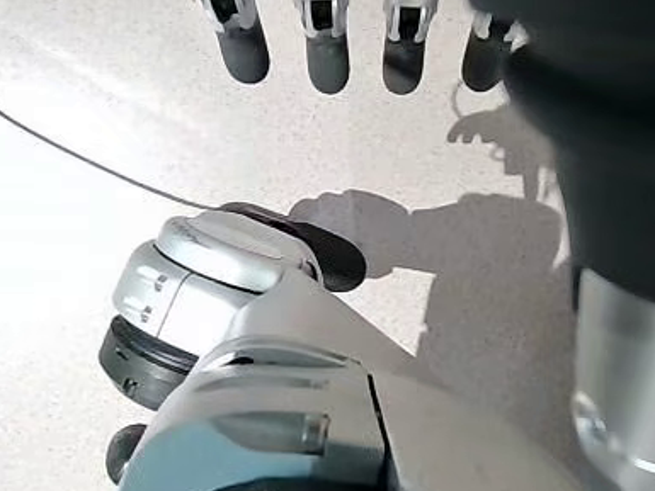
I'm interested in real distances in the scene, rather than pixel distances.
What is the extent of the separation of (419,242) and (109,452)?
451 millimetres

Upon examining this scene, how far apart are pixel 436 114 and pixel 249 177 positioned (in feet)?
0.88

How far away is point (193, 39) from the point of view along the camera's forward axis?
1.991 feet

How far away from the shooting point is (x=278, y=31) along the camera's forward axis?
646 millimetres

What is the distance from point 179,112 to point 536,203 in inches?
19.01

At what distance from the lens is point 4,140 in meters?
0.60

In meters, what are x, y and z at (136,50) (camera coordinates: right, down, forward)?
(-0.218, -0.225, 0.602)

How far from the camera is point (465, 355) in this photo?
28.42 inches

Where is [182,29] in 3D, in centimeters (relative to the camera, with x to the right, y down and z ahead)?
(-16.7, -25.1, 60.4)

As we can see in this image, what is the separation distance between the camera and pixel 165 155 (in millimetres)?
615

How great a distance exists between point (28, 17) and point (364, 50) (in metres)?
0.39

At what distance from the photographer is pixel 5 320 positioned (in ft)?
2.00

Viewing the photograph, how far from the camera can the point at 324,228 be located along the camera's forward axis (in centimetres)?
67.3

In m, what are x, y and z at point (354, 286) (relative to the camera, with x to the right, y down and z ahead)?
(0.035, 0.052, 0.659)

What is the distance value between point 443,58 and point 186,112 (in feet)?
1.13

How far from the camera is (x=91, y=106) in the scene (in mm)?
604

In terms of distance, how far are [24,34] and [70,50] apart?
50mm

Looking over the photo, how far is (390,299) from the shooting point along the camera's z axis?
0.71 meters
